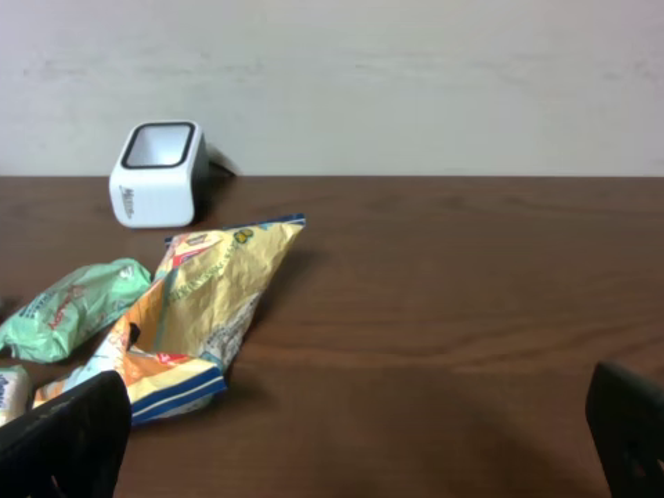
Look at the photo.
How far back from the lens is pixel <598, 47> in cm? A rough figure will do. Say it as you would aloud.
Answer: Fifty-one centimetres.
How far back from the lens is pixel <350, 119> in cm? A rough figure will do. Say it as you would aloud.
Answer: Fifty-eight centimetres.
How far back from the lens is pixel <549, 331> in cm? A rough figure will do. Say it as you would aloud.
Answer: Thirty-four centimetres.
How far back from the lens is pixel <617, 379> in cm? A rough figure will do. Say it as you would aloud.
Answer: Eight centimetres.
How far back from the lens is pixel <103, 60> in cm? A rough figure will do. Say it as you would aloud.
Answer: Fifty-seven centimetres.
